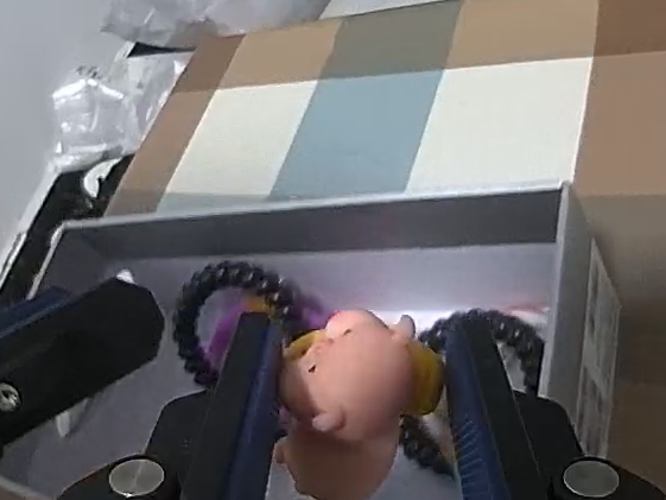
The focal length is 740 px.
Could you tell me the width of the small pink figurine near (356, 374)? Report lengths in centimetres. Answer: 2.1 cm
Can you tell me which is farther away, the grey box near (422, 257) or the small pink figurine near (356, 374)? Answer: the grey box
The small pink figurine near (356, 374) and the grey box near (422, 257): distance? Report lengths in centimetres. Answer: 9.8 cm
